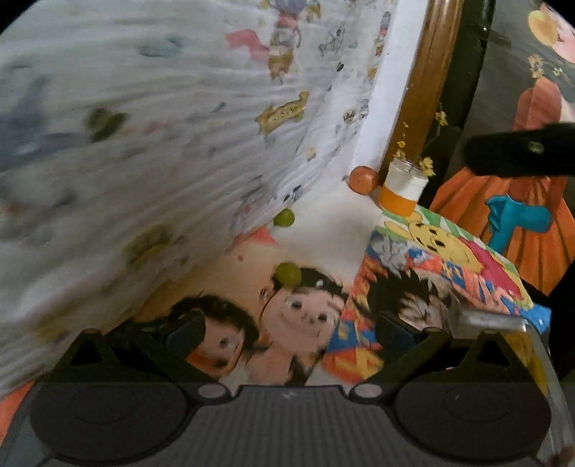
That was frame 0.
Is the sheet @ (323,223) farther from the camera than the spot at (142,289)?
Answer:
yep
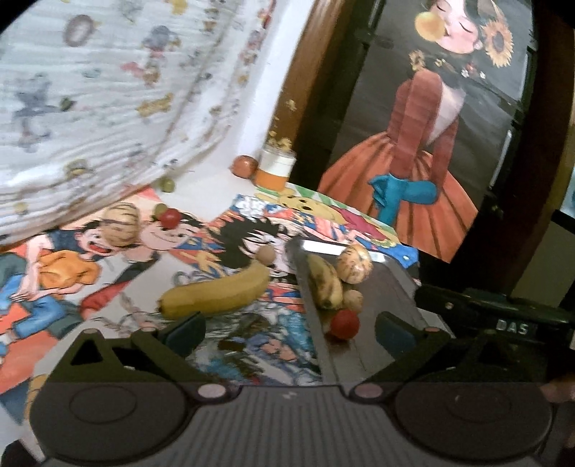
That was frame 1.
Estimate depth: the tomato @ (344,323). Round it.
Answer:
10 inches
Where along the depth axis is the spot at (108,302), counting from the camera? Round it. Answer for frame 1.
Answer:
8 inches
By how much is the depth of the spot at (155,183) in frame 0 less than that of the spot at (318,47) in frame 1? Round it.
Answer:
17 inches
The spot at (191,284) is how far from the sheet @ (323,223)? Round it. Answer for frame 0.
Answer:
9 inches
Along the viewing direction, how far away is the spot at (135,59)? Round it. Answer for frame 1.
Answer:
8 inches
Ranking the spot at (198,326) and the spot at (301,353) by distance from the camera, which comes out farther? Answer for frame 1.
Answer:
the spot at (301,353)
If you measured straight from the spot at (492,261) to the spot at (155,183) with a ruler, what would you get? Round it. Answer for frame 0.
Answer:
24 inches
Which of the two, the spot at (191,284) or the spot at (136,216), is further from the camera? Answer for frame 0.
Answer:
the spot at (191,284)
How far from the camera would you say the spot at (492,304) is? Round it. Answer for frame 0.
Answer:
12 inches
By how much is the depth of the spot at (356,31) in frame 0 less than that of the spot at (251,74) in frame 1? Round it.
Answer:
12 inches
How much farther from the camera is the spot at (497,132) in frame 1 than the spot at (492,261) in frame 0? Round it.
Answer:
9 inches
